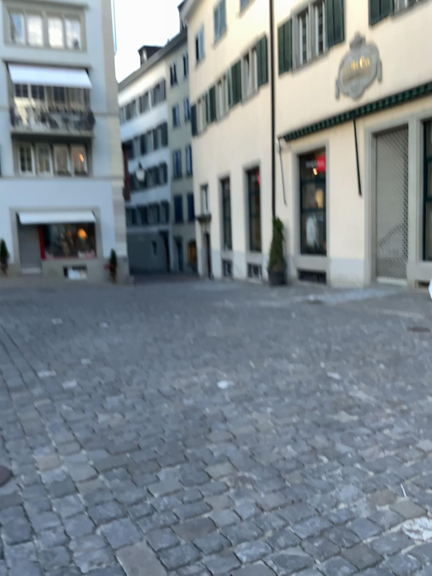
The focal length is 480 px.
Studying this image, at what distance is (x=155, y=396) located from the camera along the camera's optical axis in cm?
377

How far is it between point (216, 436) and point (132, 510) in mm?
882

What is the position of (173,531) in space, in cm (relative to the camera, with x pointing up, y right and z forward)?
(-106, -18, 207)

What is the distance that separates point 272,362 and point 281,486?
2258 millimetres

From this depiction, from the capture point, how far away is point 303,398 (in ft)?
12.1

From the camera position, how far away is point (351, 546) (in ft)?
6.42

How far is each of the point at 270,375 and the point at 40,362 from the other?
87.8 inches

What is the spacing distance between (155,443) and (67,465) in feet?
1.71

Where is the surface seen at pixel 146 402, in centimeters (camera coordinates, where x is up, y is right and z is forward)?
(-91, -51, 362)

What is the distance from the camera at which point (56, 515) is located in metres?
2.21

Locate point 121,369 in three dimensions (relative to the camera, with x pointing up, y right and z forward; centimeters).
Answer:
(-81, -86, 447)

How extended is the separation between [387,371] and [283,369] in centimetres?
91

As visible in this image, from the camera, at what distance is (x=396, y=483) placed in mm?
2416

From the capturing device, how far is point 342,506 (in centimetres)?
224

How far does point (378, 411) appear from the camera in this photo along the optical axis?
3.39m

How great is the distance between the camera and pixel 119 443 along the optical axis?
9.63 ft

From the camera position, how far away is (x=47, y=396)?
3799 millimetres
